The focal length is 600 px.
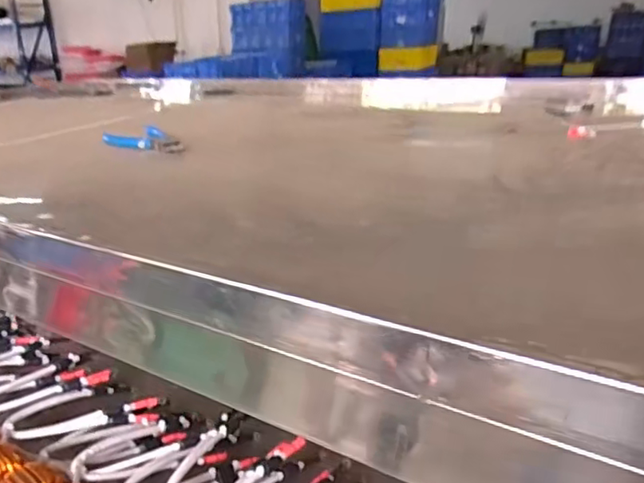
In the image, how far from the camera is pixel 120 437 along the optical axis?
2.352 ft

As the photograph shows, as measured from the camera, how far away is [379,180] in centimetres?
47.1

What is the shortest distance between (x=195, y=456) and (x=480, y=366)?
0.533 m

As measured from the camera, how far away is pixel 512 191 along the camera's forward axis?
1.413 feet

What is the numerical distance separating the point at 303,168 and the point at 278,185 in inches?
2.55

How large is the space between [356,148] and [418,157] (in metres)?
0.074

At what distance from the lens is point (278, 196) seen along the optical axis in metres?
0.412

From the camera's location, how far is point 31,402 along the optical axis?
0.750 m

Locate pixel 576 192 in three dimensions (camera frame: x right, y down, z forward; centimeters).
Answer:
(15.8, -2.8, 42.1)

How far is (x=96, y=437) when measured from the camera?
0.704 m

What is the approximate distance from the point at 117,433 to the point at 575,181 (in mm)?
587

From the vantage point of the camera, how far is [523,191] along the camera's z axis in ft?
1.416

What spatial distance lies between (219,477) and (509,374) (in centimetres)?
57.8

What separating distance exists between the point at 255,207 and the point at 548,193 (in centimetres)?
19.1

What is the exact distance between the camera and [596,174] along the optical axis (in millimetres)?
469

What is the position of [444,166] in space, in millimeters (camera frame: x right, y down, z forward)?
(93, -57, 508)

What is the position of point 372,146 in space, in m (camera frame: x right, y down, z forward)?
(0.043, -0.089, 0.606)

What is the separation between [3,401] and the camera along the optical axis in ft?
2.442
